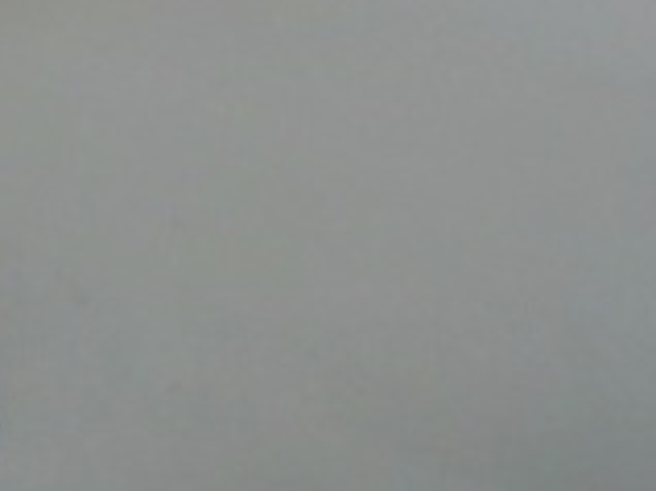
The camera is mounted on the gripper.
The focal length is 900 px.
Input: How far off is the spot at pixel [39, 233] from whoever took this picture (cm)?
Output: 24.1cm.
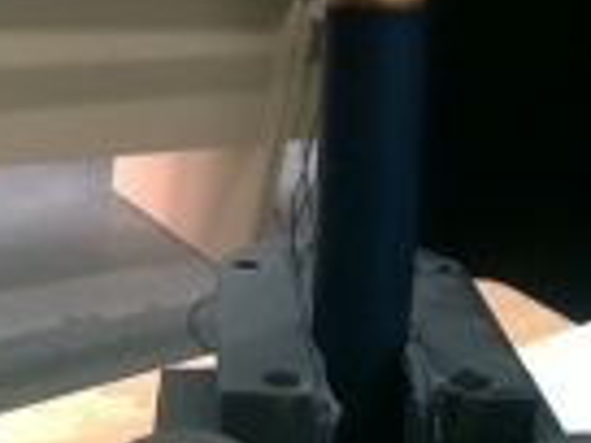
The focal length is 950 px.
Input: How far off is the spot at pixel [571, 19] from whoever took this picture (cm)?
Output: 131.9cm.
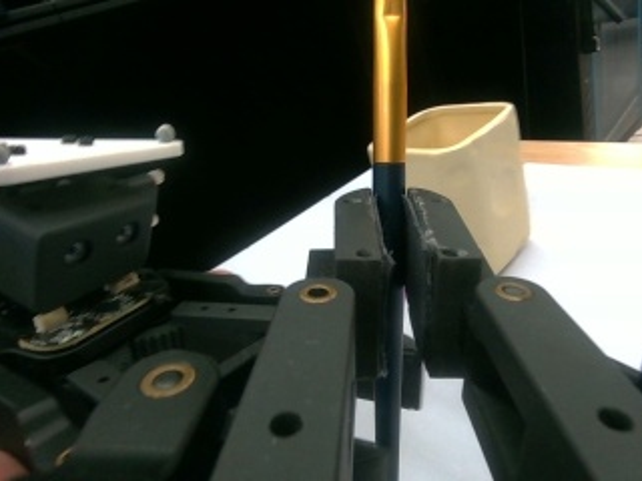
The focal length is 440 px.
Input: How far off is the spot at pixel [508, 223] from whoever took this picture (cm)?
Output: 29.2cm.
